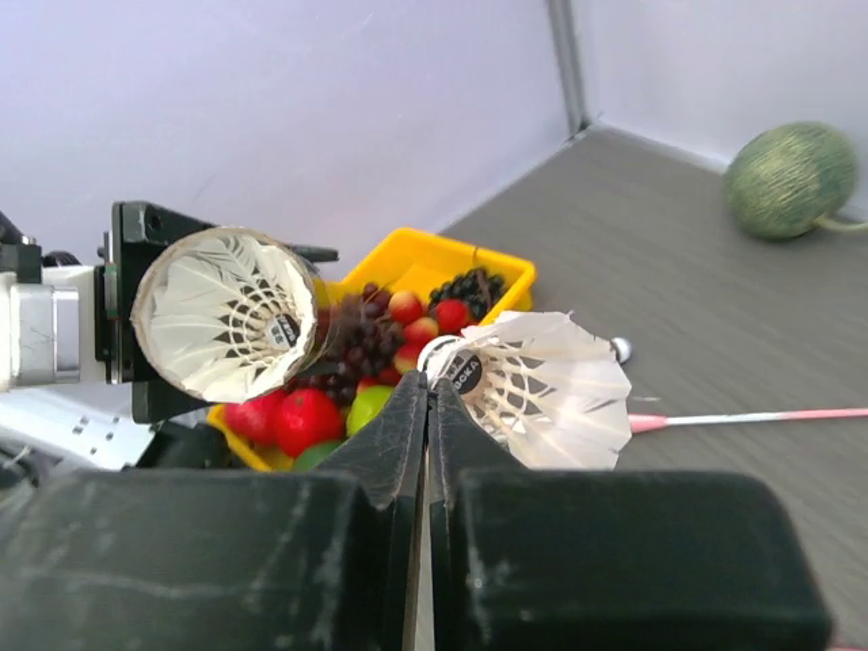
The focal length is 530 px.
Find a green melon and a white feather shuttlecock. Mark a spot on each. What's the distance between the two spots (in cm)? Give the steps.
Green melon: pixel (791, 176), depth ≈ 52.1 cm
White feather shuttlecock: pixel (224, 305), depth ≈ 20.4 cm
Difference across the image ≈ 45.5 cm
Depth difference = 52.1 − 20.4 = 31.7 cm
Total distance = √(difference across the image² + depth difference²) = √(45.5² + 31.7²) = 55.5 cm
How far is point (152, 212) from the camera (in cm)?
26.8
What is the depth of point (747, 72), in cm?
61.9
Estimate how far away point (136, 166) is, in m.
0.648
